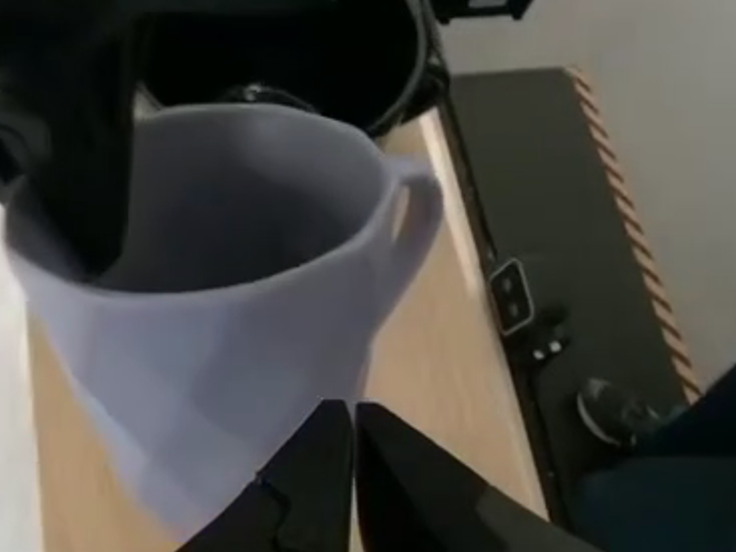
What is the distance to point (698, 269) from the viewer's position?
4.749ft

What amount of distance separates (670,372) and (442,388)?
1197mm

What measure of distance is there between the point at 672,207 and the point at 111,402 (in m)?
1.54

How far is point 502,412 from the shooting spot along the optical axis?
0.29 m

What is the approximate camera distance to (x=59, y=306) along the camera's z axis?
0.12 m

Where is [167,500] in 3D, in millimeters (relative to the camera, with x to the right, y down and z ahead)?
(-49, 55, 151)

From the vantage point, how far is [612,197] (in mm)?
1446

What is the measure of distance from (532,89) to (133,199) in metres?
1.46

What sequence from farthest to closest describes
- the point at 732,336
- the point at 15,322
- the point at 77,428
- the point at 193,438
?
the point at 732,336 → the point at 15,322 → the point at 77,428 → the point at 193,438

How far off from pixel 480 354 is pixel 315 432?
0.22 metres

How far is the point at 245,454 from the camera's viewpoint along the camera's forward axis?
14.2 cm

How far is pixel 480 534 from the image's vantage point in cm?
6.3

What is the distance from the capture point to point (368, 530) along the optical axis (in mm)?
90

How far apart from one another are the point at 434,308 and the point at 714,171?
146.7 cm

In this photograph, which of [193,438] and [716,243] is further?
[716,243]

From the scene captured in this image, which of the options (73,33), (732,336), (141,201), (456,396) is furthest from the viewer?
(732,336)

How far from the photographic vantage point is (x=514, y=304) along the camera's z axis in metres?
0.44

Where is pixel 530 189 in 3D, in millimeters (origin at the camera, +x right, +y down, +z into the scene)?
(331, -176, 1406)

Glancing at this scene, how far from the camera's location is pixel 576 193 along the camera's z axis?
142.9cm

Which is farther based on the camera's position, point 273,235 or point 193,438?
point 273,235

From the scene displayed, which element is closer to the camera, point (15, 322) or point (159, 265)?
point (159, 265)

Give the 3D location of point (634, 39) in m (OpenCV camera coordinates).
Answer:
(0.620, -0.554, 1.637)

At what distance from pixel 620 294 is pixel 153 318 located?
53.98 inches
